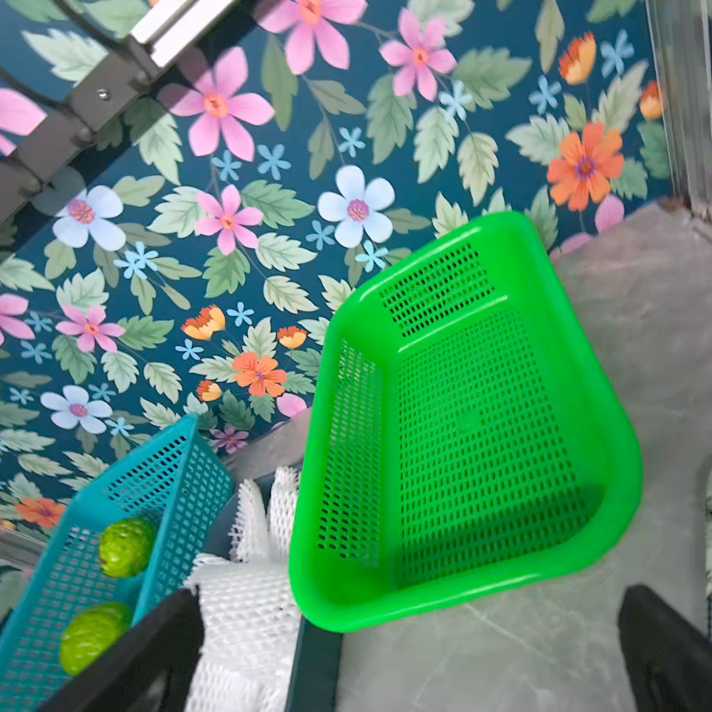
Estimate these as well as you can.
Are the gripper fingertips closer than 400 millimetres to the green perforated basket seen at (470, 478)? yes
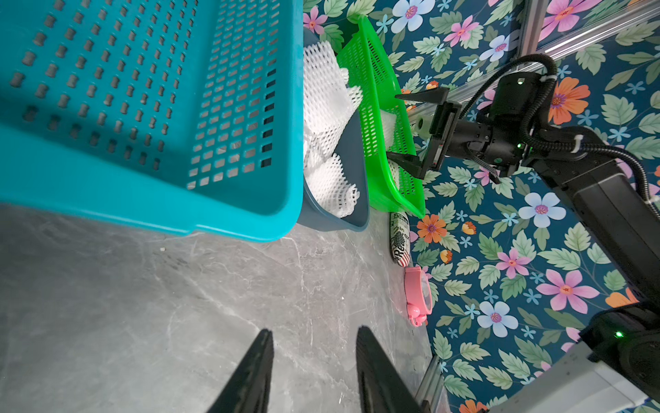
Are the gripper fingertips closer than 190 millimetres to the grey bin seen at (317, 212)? yes
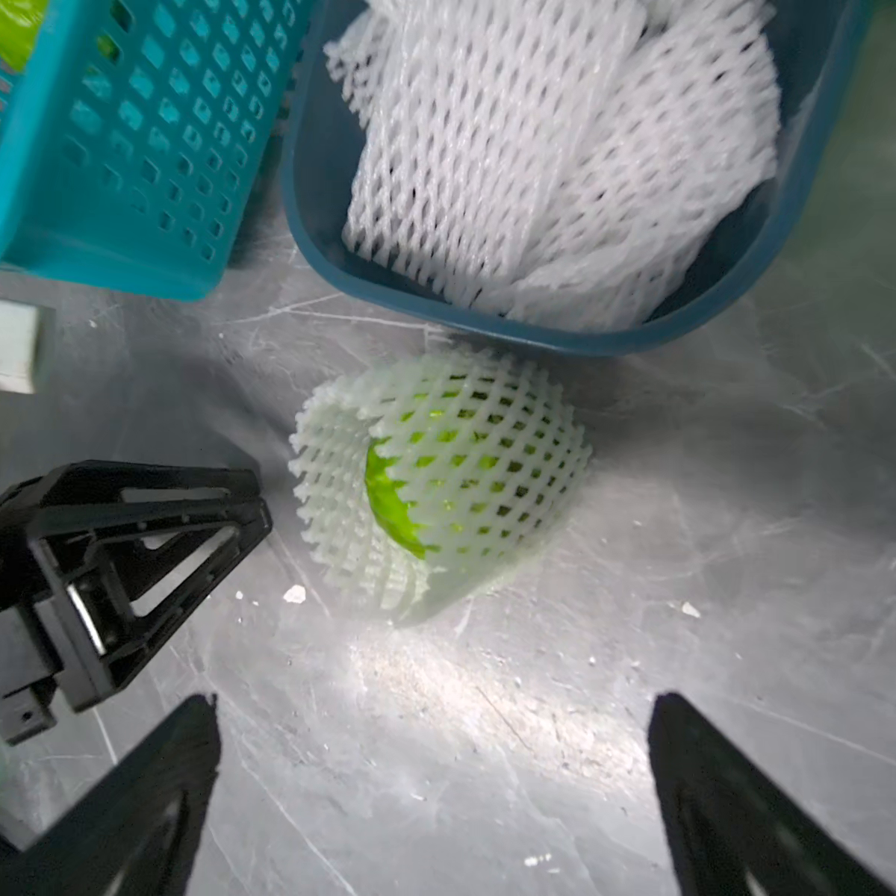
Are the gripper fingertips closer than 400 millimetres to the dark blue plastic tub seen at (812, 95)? yes
